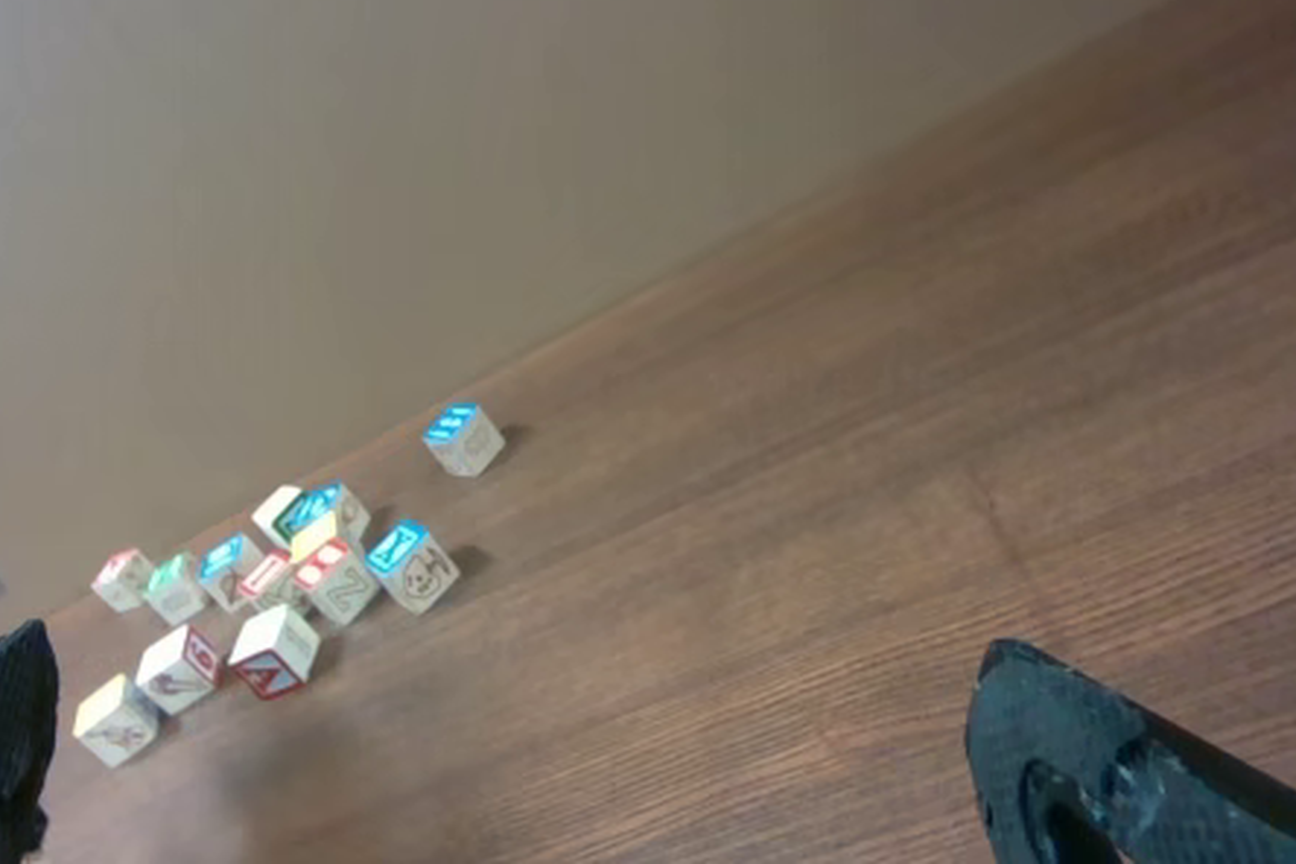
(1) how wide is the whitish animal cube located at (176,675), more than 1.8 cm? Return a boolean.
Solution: True
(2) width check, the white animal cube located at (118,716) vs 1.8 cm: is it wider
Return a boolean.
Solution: True
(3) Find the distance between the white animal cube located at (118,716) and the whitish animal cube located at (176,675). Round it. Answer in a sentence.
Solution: A straight line from the white animal cube located at (118,716) to the whitish animal cube located at (176,675) would be 4 cm long.
